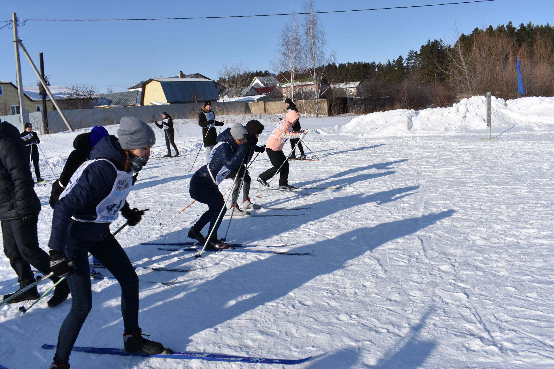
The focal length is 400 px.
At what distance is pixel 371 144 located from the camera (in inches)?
596

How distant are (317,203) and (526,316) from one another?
14.1 ft

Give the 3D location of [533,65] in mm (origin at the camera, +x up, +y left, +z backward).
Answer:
(8743, -18832, -29344)

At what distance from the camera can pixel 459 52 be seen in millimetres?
30859

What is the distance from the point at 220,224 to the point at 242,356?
316cm

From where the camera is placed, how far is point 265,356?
2801 mm

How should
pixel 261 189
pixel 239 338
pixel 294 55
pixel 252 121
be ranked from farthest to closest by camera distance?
pixel 294 55 → pixel 261 189 → pixel 252 121 → pixel 239 338

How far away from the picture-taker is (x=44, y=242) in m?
5.43

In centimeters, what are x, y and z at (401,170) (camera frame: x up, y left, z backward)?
(35, -309, -990)

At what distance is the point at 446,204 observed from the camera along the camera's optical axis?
663 cm

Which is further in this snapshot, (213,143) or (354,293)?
(213,143)

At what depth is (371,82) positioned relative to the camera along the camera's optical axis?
3953 cm

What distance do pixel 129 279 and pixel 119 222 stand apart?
4.12 m

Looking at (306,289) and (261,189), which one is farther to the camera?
(261,189)

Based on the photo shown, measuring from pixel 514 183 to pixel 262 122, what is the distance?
788 inches

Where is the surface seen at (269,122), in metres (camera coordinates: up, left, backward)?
(4.23, 0.54, -27.20)

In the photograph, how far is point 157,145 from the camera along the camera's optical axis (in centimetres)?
1608

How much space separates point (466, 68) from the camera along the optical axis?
30938 mm

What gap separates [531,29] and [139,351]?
67325 mm

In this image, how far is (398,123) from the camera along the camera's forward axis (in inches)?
735

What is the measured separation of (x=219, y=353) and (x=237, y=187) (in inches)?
156

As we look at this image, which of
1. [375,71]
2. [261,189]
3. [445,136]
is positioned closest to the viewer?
[261,189]

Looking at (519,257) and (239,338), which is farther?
(519,257)
